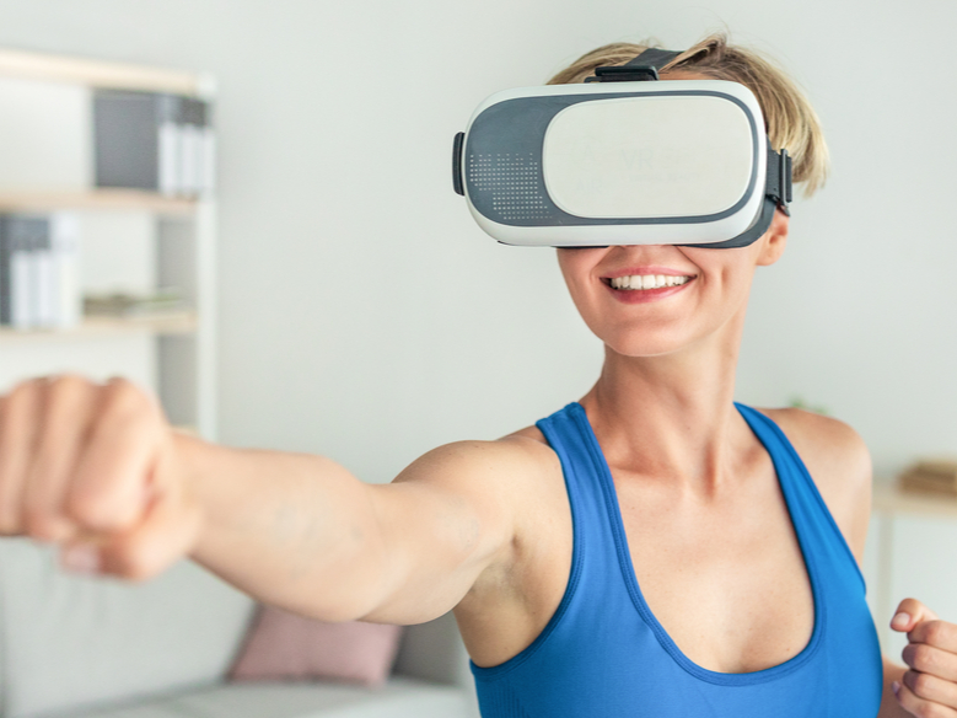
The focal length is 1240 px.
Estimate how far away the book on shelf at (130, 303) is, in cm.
377.3
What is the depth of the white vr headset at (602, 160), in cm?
65.4
